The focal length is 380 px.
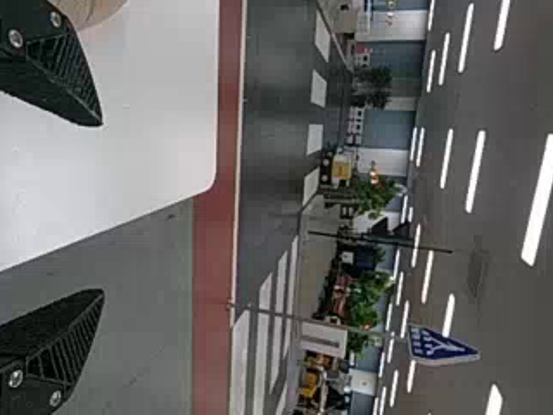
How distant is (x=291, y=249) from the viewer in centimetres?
622.9

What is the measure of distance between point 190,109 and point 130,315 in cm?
176.4

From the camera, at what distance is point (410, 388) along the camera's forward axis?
30.649 ft

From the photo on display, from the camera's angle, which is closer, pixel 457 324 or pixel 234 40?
pixel 234 40

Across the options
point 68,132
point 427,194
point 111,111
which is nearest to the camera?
point 68,132

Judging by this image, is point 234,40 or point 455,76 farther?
point 455,76

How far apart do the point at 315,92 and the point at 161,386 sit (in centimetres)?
581.8

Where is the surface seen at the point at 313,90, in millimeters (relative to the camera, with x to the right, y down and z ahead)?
(646, -2076, 6729)

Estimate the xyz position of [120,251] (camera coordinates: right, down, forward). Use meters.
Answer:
(-0.788, 0.222, 1.828)

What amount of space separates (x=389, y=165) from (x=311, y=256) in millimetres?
7580

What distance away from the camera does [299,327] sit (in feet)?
24.924

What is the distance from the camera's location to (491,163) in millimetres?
5454

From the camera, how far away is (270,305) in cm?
522.5

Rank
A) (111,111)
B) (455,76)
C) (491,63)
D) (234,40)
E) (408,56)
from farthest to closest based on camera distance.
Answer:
(408,56) → (455,76) → (491,63) → (234,40) → (111,111)

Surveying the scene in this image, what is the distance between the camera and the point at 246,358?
427.3cm

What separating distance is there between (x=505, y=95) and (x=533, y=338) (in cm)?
316.9

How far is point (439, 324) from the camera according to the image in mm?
7158

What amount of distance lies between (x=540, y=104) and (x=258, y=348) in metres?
4.158

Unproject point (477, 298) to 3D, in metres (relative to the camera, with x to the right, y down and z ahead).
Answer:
(2.723, 1.235, 5.316)

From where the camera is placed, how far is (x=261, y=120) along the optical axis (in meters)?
3.884

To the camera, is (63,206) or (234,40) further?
(234,40)

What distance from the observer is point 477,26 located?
7132 mm

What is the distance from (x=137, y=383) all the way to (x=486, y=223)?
495.6 cm
